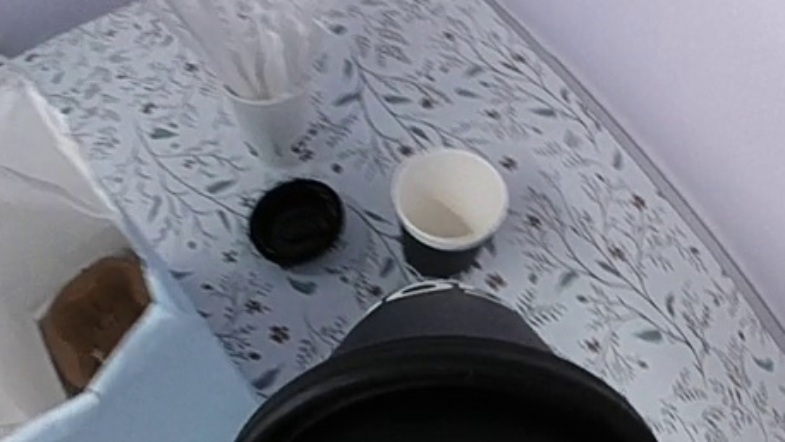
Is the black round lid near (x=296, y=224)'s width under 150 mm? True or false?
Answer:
True
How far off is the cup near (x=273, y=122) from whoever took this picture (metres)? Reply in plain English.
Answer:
Relative to the camera, the cup near (x=273, y=122) sits at a depth of 0.498 m.
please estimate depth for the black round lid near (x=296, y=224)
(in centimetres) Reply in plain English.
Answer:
Seen from the camera, the black round lid near (x=296, y=224) lies at a depth of 53.3 cm.
